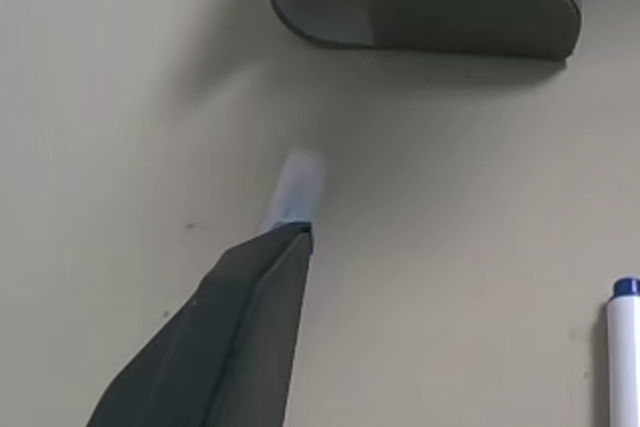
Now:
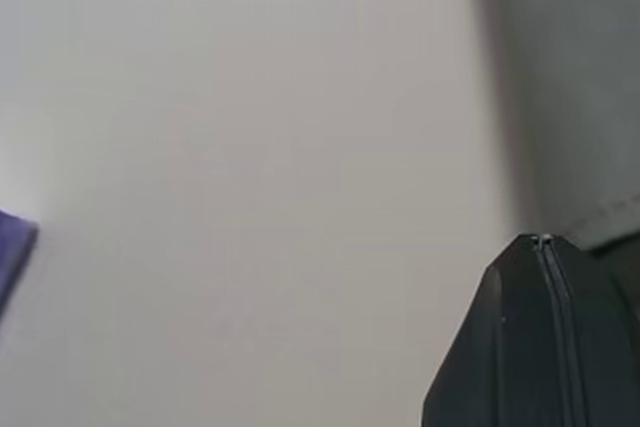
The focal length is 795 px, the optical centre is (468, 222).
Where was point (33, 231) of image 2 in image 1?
out of view
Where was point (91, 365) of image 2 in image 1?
[1, 8]
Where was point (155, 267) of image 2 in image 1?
out of view
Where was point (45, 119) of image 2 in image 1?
out of view
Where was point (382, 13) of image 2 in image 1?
out of view
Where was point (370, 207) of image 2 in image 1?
out of view
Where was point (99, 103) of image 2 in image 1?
out of view
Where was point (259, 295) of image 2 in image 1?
out of view
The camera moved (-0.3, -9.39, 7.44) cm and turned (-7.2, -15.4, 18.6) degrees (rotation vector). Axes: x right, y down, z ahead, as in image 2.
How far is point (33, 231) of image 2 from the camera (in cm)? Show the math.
Match in image 1: out of view, so can't triangulate
Depth ≈ 21.9 cm
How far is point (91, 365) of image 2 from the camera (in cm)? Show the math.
Match in image 1: (1, 8)
Lens distortion: small
Corrected for the turn = (1, 8) rotated by (7.2, 15.4, -18.6) degrees = (190, 46)
Disparity in y = 46 − 365 = -319 px
Pixels from centre = 46 − 222 = -176 px
Depth = (focal length × move down − pixels from centre × move ahead) / disparity = (795 × (-9.39) − (-176) × 7.44) / (-319) = (-7465.05 − (-1309.44)) / (-319) = -6155.61 / (-319) = 19.3 cm
